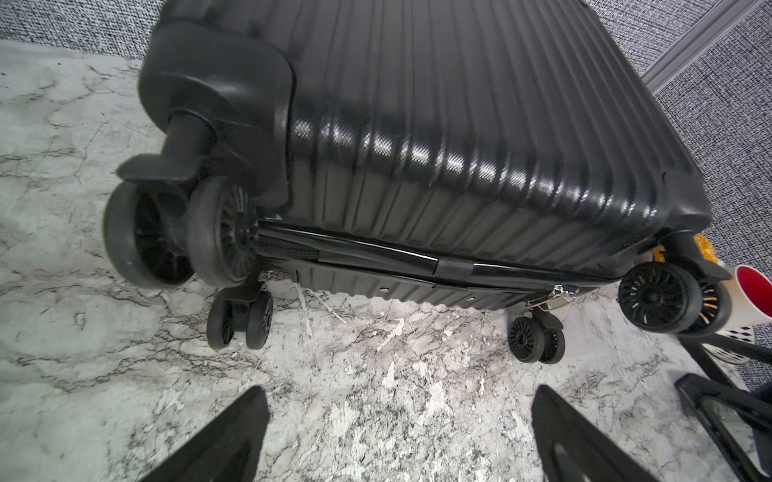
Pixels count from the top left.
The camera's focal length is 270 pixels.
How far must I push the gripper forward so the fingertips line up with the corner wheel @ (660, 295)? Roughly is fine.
10cm
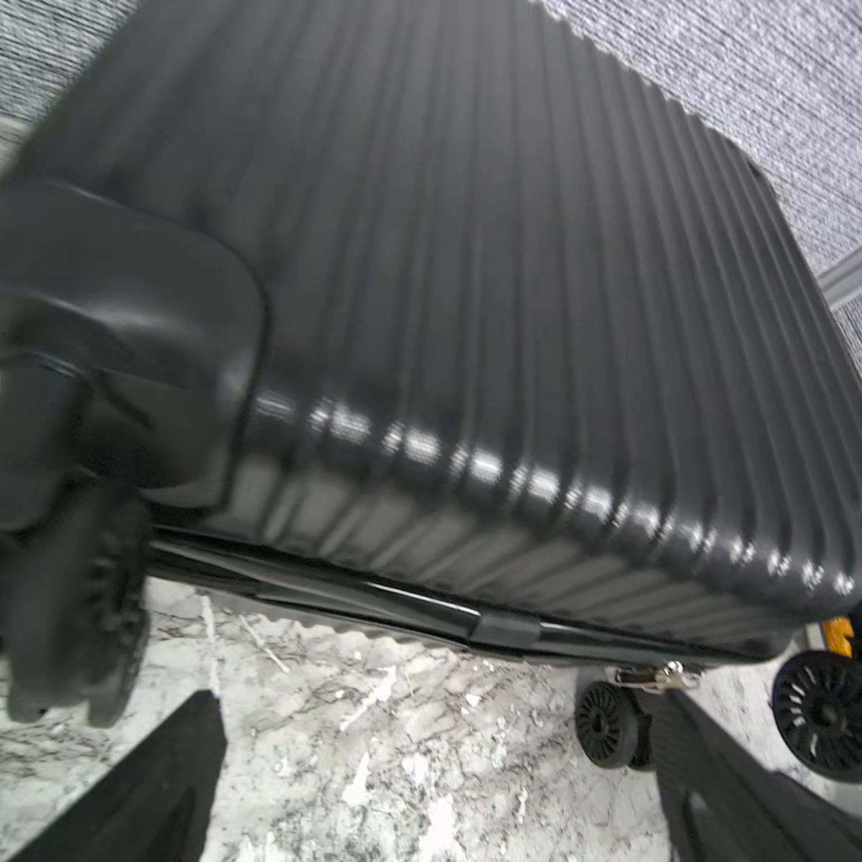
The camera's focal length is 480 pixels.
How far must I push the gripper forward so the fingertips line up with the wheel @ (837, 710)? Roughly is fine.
8cm
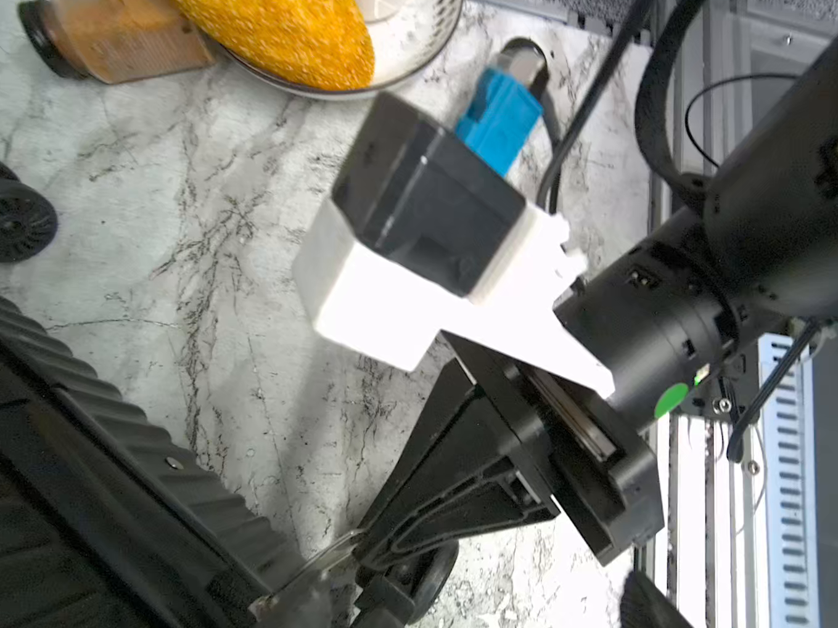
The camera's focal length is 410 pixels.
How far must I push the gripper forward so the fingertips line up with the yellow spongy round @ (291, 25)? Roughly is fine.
26cm
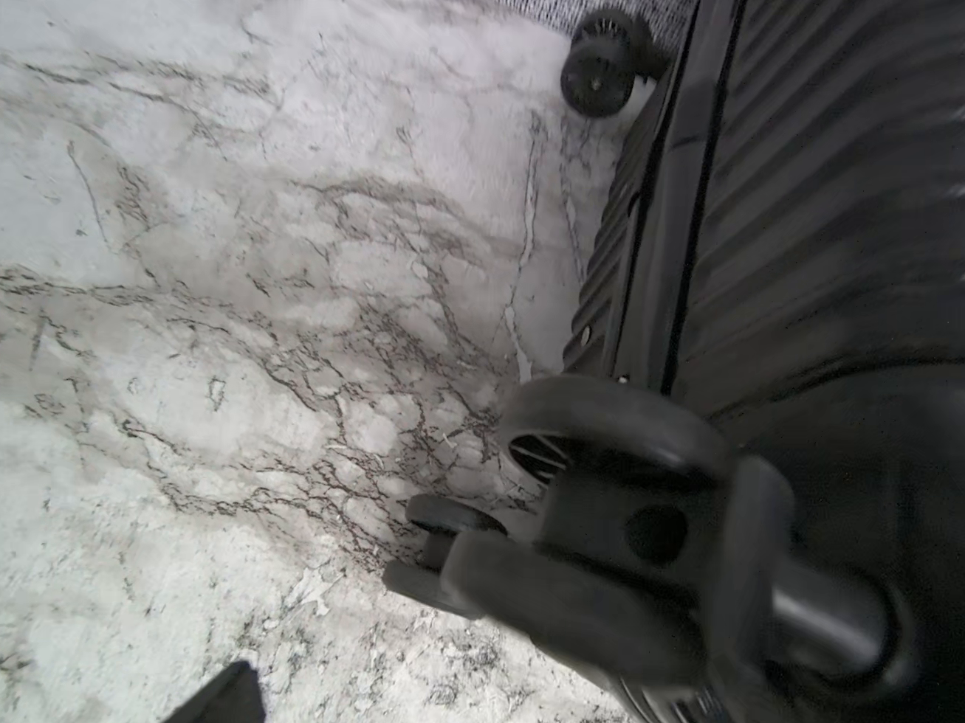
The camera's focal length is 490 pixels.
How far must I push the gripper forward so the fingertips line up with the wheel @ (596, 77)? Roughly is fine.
34cm
